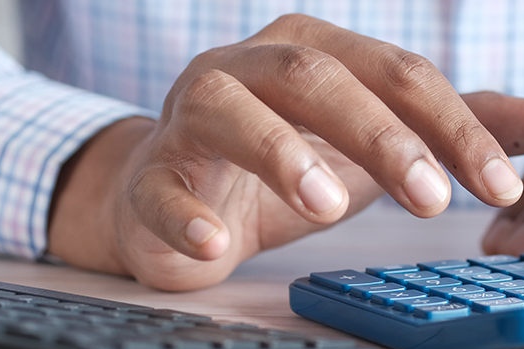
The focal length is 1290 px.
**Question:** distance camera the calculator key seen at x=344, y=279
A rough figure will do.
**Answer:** 38 cm

